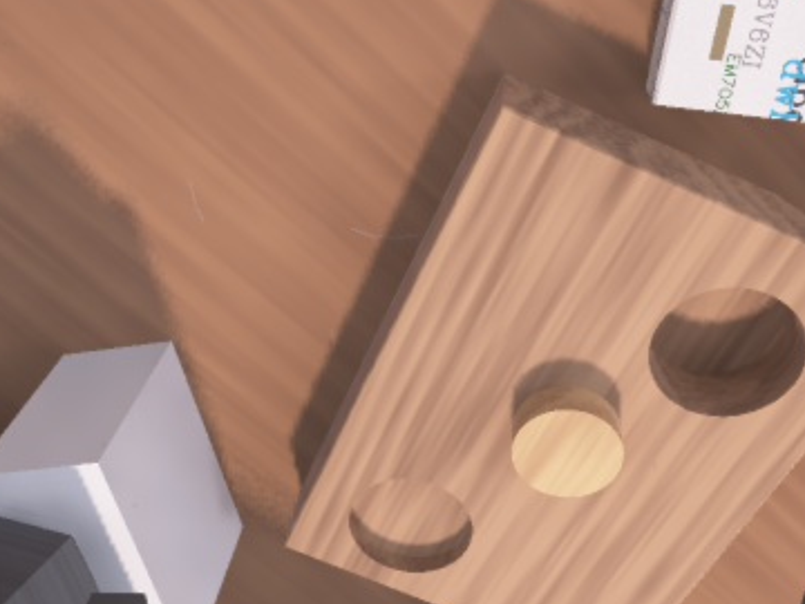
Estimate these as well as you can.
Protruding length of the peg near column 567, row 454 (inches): 0.3
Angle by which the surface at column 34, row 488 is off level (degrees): 0
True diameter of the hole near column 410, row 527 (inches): 1.2
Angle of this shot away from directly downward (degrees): 32
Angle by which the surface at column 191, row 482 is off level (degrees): 90
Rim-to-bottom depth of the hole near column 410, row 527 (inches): 0.2
